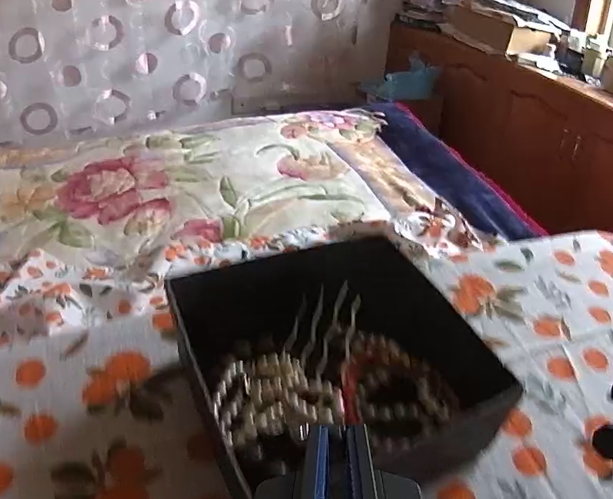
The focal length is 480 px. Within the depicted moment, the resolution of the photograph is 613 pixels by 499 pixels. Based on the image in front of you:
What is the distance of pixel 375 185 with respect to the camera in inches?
41.84

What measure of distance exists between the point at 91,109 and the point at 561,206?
1.841 metres

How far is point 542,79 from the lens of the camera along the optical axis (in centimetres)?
139.0

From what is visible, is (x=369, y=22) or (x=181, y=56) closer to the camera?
(x=181, y=56)

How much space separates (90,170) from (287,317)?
99.0cm

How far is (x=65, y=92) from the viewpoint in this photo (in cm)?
170.8

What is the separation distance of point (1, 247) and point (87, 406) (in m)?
0.758

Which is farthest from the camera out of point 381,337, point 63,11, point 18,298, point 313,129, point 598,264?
point 63,11

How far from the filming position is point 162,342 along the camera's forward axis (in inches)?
10.64

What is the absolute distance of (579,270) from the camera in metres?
0.359

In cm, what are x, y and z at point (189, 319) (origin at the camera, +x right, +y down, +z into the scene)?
(-6.2, 3.5, 24.1)

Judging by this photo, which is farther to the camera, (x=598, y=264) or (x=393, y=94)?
(x=393, y=94)

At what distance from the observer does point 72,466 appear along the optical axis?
0.649 feet

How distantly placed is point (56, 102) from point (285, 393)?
1944 mm

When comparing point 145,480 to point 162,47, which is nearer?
point 145,480

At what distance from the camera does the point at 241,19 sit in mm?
1842

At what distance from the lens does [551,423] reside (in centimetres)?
23.3

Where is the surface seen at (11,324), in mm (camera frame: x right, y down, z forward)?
(-421, 90, 574)

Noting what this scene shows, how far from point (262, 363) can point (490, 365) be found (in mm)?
112

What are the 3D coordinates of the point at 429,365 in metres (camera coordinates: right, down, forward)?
(0.064, 0.060, 0.236)

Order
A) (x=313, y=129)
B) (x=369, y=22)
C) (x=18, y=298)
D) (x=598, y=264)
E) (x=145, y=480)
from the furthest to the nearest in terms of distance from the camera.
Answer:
(x=369, y=22), (x=313, y=129), (x=18, y=298), (x=598, y=264), (x=145, y=480)

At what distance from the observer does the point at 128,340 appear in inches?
10.63

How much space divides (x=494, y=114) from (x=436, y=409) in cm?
166.5
